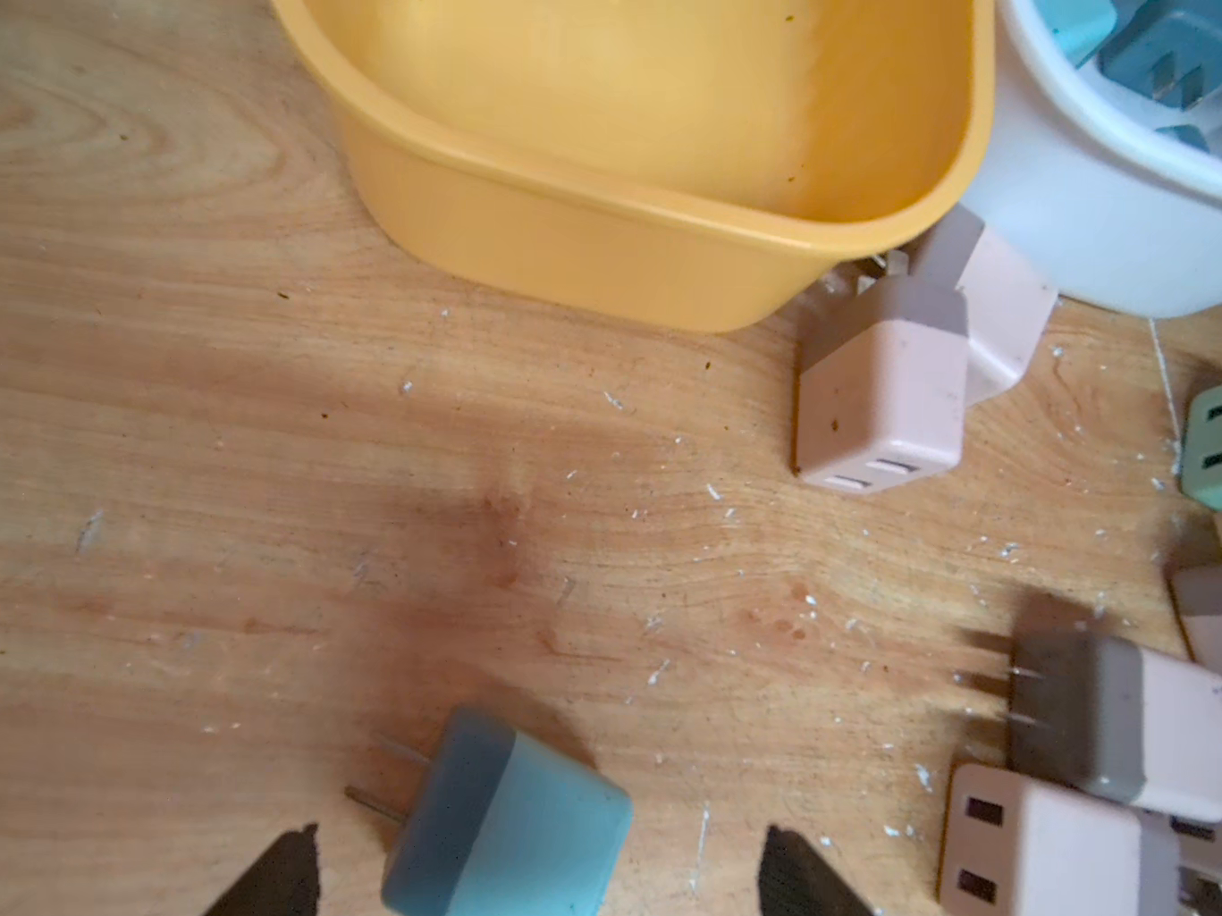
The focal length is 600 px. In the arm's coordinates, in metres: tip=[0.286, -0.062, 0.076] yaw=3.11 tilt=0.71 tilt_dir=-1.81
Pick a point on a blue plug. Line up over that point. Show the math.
Blue plug: at (506, 855)
Spot straight below the gripper: (505, 810)
Offset right in the image ≈ 0.000 m
Offset up in the image ≈ -0.008 m
Image right, in the arm's axes = (cos(yaw), sin(yaw)) = (cos(3.11), sin(3.11)) = (-1.000, 0.032)
Image up, in the arm's axes = (-sin(yaw), cos(yaw)) = (-0.032, -1.000)
Move = offset right × image right + offset up × image up = 0.000 × (-1.000, 0.032) + (-0.008) × (-0.032, -1.000) = (0.000, 0.008) m
Goal = tip + move = (0.286, -0.062) + (0.000, 0.008) = (0.286, -0.054) m
Distance to move = √(0.000² + 0.008²) = 0.008 m
Lined up to begin with (within 0.02 m)? 0.008 < 0.02, so yes
